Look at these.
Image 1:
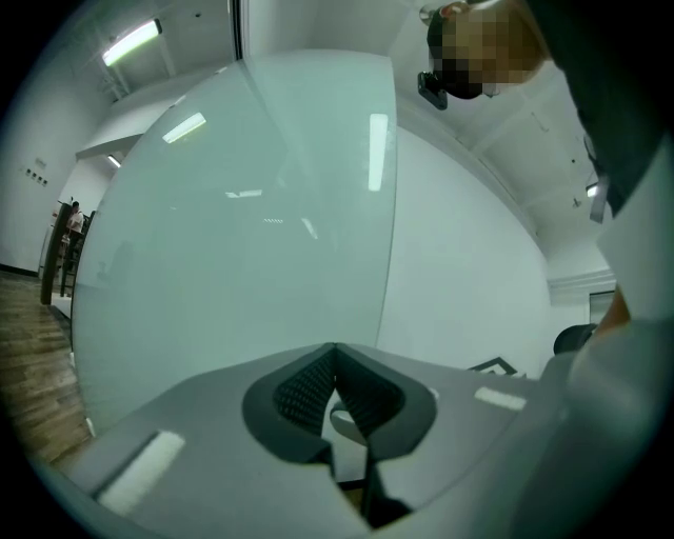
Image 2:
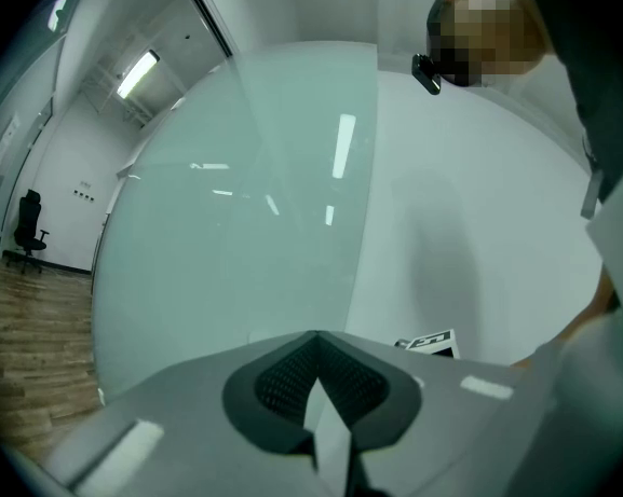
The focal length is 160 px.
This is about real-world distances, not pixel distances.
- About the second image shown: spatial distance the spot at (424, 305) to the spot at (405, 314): 5.1 centimetres.
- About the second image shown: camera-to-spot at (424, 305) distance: 32.2 centimetres.
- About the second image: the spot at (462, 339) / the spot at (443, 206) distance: 33.6 centimetres.
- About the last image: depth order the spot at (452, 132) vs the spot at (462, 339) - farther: The spot at (452, 132).
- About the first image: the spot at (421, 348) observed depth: 58.5 centimetres.
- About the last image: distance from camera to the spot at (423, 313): 31.9 centimetres.
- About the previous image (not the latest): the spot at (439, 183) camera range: 83.1 centimetres.
